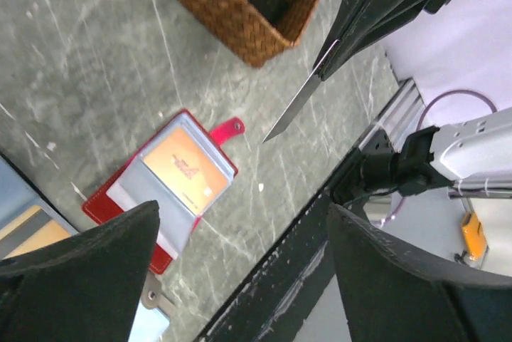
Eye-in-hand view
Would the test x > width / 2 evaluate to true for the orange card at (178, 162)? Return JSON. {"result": "no"}
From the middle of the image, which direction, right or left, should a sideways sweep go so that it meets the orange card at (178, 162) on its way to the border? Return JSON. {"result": "left"}
